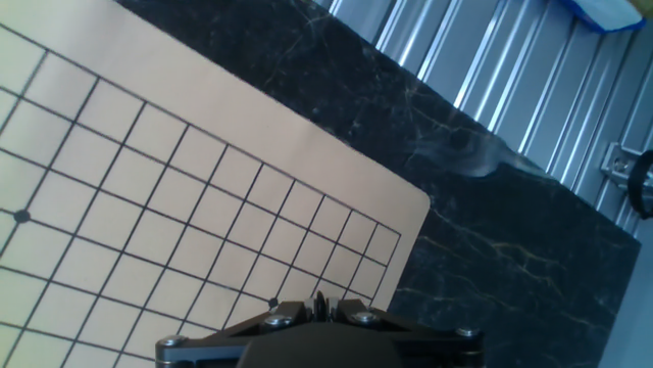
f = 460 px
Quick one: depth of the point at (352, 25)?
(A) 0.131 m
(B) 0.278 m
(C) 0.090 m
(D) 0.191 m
B
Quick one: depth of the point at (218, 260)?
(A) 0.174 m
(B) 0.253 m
B
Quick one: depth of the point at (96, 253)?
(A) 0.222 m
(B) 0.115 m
A
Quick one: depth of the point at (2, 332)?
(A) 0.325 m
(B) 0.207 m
B
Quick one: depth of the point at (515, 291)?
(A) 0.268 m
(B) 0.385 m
B
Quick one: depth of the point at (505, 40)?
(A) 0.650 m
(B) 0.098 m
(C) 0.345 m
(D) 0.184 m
C
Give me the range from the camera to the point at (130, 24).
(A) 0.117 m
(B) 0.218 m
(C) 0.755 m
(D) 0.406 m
B
